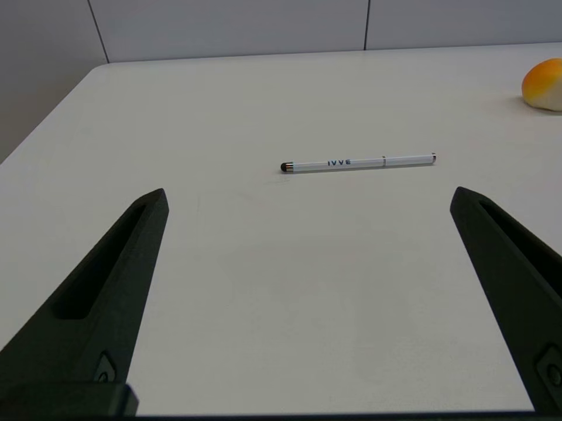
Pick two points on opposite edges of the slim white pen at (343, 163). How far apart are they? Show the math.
True size ≈ 14.1 cm
Opposite edges: (281, 167), (436, 158)
Size in the image = √((436 − 281)² + (167 − 158)²) = 155 px
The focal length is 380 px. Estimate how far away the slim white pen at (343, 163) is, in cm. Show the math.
Distance = focal length × true size / size in the image = 380 × 14.1 / 155 = 34.6 cm
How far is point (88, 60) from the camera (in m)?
0.58
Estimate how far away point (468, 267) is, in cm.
25.2
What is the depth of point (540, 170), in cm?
33.4
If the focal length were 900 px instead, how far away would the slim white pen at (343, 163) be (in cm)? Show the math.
Distance = focal length × true size / size in the image = 900 × 14.1 / 155 = 81.9 cm
